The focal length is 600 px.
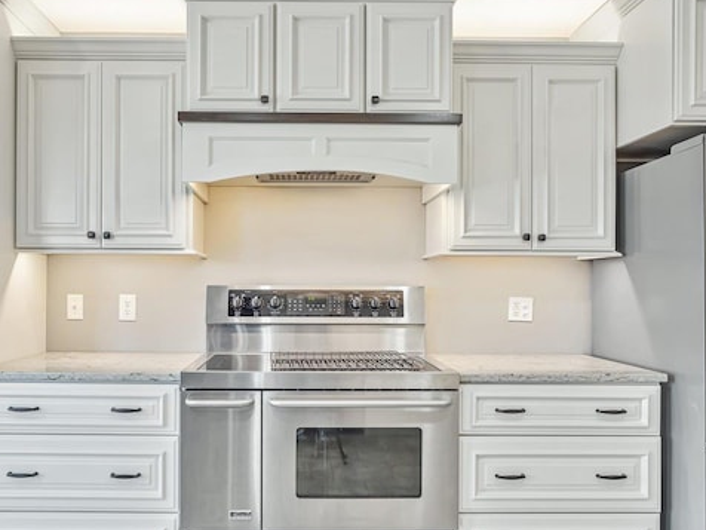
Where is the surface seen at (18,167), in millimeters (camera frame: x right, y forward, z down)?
(-1386, 2417, -406)

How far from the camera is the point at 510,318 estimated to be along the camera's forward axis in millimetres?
2940

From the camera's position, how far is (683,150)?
228 centimetres

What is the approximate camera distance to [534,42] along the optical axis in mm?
2621

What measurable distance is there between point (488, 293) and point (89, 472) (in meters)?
1.91

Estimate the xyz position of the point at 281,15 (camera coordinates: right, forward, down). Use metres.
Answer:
(-0.29, 2.40, -0.98)

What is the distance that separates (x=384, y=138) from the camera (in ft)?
7.94

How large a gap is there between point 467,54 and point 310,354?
4.76 ft

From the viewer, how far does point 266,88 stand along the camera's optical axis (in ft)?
7.83

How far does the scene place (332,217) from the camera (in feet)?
9.46

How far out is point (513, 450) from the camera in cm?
227

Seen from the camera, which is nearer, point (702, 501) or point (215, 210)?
point (702, 501)

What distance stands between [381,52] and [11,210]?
1.64m

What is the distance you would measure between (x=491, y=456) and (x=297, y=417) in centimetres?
74

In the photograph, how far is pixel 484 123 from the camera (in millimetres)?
2600

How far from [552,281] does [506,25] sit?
1244 millimetres

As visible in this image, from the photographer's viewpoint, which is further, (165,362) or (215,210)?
(215,210)

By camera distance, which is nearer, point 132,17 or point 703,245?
point 703,245

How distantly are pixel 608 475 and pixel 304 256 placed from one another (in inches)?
60.9

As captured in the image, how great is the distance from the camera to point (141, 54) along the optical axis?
247 centimetres

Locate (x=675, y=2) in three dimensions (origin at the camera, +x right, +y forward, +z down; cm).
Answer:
(118, 234, -96)
